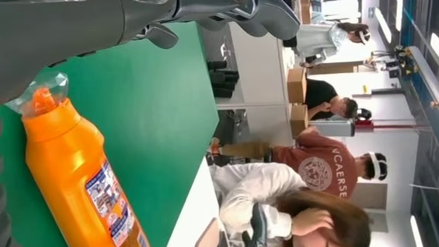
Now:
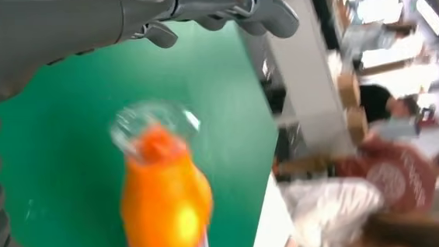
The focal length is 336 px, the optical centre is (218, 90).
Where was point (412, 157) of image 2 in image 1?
[342, 154]
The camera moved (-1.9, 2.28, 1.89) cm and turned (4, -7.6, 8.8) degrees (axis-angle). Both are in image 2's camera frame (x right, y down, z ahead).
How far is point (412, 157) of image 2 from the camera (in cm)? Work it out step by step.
In image 1: (342, 154)
Lens distortion: small
With the camera's turn undone = (342, 154) rotated by (-4, 7.6, -8.8) degrees = (409, 158)
Parallax in x = 409 - 412 = -3 px, too small to triangulate
Depth by eye ≈ 215.5 cm
